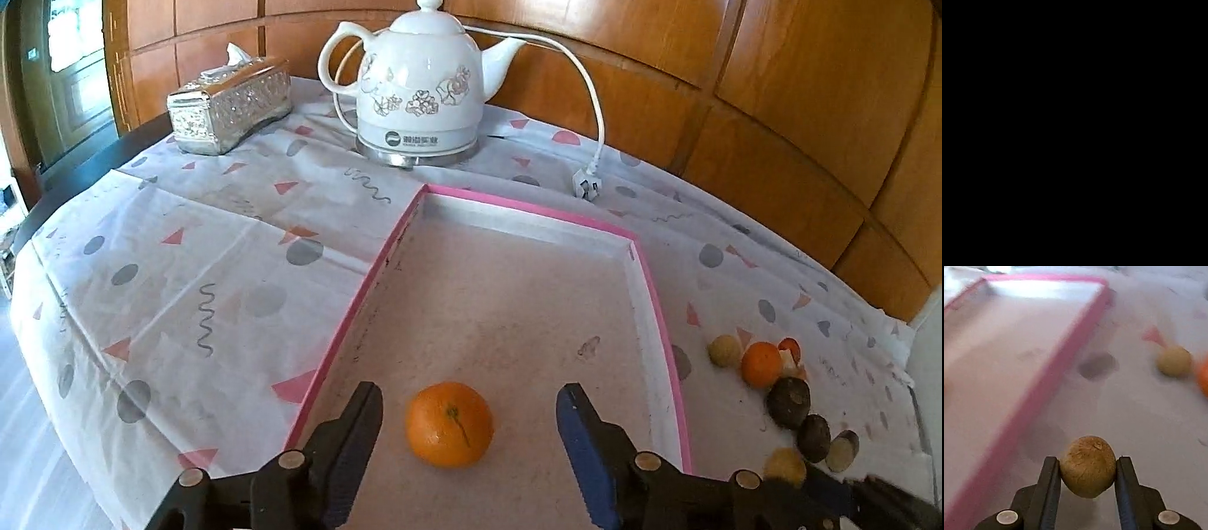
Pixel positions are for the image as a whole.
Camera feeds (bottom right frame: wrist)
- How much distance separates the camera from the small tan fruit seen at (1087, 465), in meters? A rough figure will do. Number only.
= 0.11
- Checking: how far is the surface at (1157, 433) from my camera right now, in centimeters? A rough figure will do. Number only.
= 19
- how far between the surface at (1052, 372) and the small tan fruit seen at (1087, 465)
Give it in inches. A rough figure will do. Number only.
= 4
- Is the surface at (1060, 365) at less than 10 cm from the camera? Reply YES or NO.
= NO
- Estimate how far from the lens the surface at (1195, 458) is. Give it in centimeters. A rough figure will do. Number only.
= 17
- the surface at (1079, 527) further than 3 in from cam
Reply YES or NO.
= YES
